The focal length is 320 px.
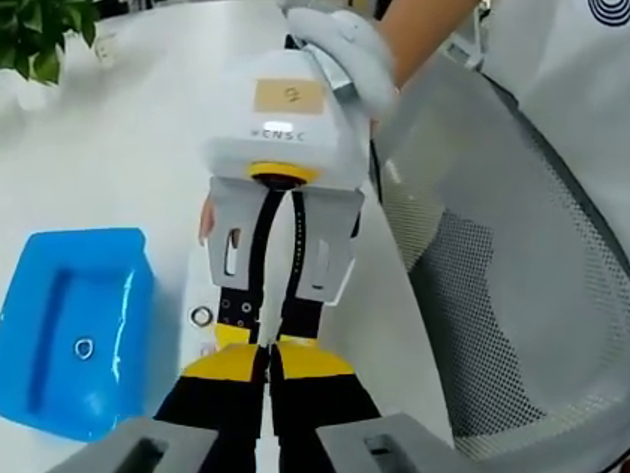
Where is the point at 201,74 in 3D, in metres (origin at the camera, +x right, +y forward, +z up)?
(-0.222, 0.546, 0.326)

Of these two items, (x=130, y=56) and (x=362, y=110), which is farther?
(x=130, y=56)

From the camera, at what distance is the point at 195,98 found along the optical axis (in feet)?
1.560

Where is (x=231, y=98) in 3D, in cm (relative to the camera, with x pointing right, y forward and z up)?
(-3.0, 10.6, 5.1)

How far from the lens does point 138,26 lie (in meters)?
0.902

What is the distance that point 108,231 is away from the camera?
0.708 ft

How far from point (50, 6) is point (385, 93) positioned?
0.618 metres

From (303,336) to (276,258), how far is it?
124mm

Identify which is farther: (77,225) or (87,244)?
(77,225)

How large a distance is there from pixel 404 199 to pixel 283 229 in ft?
0.488

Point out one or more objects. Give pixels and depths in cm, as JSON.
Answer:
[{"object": "container", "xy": [35, 359], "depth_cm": 17.0}, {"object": "potted plant", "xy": [29, 23], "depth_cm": 26.3}, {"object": "washer", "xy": [201, 318], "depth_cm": 23.7}]

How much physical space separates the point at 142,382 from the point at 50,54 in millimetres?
586

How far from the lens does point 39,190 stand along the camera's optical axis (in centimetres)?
29.8

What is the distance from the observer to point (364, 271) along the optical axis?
0.285 m

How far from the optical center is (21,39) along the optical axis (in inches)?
11.32

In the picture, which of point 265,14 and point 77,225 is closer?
point 77,225

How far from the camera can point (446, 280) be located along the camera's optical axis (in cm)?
29.3

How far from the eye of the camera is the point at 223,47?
68.0 cm
